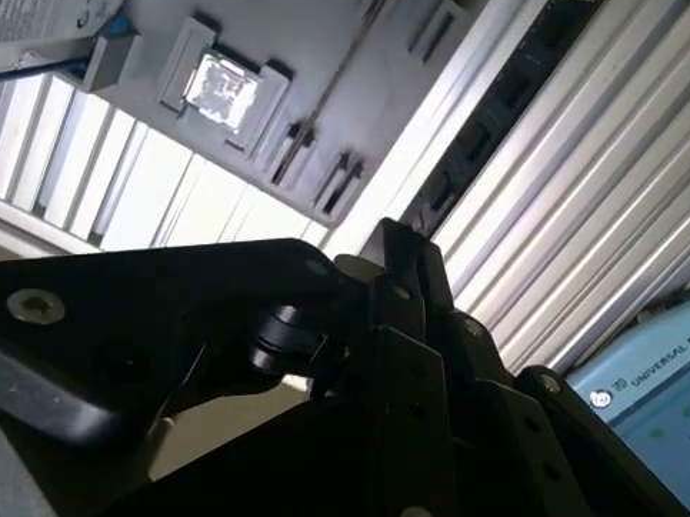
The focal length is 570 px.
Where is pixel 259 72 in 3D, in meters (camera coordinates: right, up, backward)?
(-0.049, 0.108, -0.334)

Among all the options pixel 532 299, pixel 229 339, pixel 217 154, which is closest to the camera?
pixel 229 339

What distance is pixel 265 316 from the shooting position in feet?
0.336

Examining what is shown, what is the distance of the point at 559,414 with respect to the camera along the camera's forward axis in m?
0.102

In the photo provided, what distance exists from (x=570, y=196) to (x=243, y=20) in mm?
229

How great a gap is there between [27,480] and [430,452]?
4.7cm

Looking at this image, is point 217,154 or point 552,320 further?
point 552,320

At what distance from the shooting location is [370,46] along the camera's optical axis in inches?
12.83

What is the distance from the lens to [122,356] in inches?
2.91

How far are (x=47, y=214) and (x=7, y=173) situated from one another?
3.5cm

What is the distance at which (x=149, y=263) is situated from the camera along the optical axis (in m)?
0.092

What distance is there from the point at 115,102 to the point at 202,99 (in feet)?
0.192

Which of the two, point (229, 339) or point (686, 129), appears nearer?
point (229, 339)

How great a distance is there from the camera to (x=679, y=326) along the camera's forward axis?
1.203 feet

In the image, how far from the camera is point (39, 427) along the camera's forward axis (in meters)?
0.068

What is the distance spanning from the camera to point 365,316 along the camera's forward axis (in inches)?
4.35

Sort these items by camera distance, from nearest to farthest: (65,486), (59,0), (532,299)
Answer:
(65,486), (59,0), (532,299)

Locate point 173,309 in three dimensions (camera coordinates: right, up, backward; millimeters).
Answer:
(-25, -8, -85)

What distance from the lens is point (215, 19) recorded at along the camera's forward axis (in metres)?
0.327

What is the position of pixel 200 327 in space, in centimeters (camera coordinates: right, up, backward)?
(-2.3, -1.1, -9.0)

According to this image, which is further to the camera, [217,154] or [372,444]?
[217,154]
